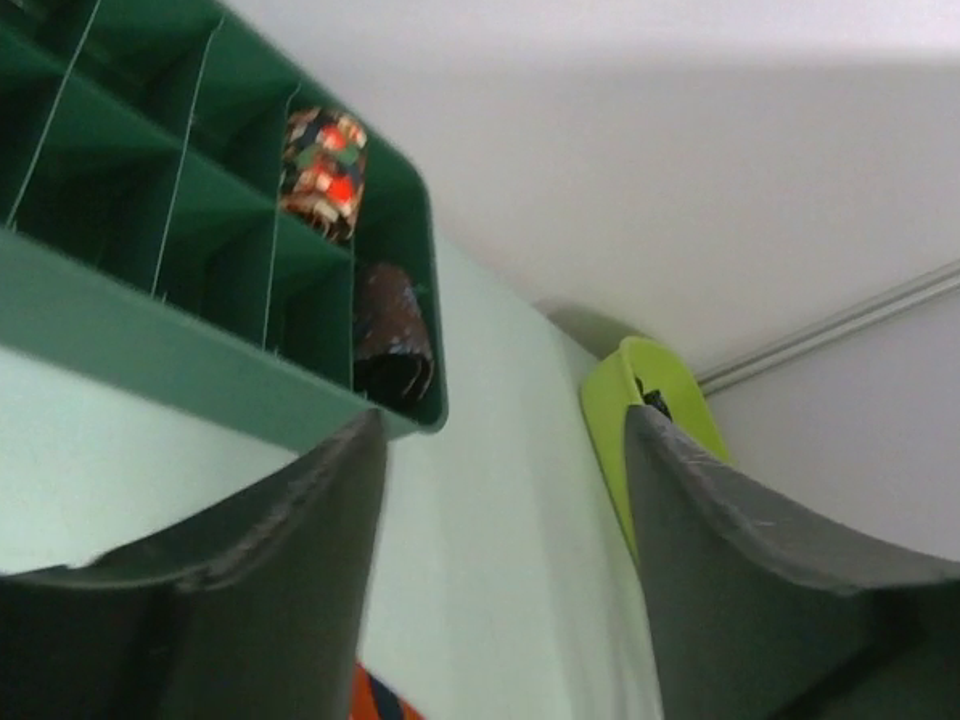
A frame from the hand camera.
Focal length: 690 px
If the robot picked up the green divider tray at (63, 102), would it need to carry it left or right to reach the striped fabric at (372, 688)?

right

Toward the green divider tray at (63, 102), does the striped fabric at (372, 688) need to move up or down in the image?

up

